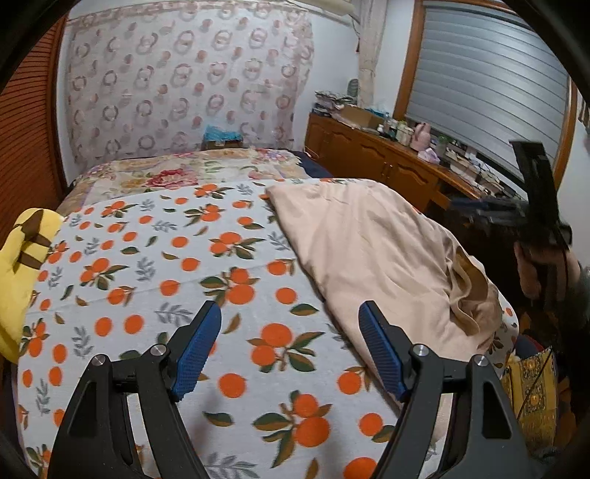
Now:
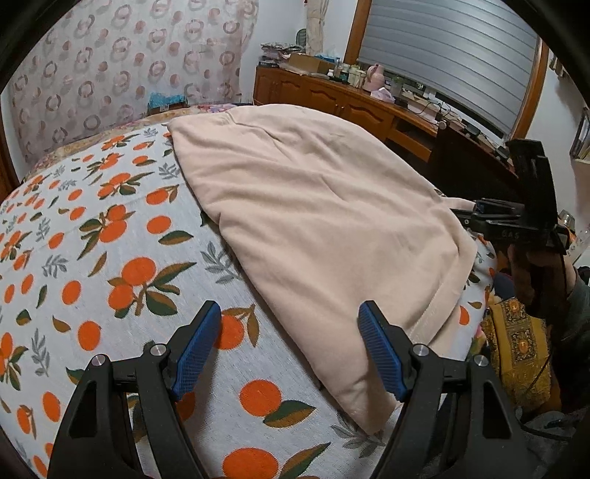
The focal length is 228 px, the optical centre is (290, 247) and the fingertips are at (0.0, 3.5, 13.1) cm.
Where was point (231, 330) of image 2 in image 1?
[352, 381]
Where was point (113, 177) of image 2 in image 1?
[222, 233]
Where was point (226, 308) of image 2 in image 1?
[349, 366]
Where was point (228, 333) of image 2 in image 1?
[350, 383]
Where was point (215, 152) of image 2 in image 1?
[316, 228]
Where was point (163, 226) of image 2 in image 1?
[290, 298]
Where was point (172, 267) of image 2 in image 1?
[306, 334]
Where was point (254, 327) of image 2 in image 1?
[367, 379]
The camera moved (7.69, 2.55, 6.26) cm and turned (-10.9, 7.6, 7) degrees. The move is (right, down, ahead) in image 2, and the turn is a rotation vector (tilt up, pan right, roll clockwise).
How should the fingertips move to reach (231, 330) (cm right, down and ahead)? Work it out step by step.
Same point in image 1: (352, 381)
Lens distortion: too large to triangulate
Depth ≈ 12.6 cm
Right of the camera ≈ -3.5 cm
Down from the camera ≈ 5.0 cm
From the fingertips = (right, down, depth) - fingertips = (-3.5, 5.0, 12.6) - (0.0, 3.5, 13.1) = (-3.5, 1.5, -0.5) cm
If I closed now, would that point be between the fingertips? maybe
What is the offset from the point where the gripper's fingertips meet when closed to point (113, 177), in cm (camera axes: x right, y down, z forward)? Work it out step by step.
Same point in image 1: (222, 233)
Lens distortion: too large to triangulate
Depth ≈ 18.6 cm
Right of the camera ≈ -19.6 cm
Down from the camera ≈ -7.8 cm
From the fingertips = (right, down, depth) - fingertips = (-19.6, -7.8, 18.6) - (0.0, 3.5, 13.1) = (-19.6, -11.3, 5.5) cm
If I closed now, would that point be between the fingertips? no
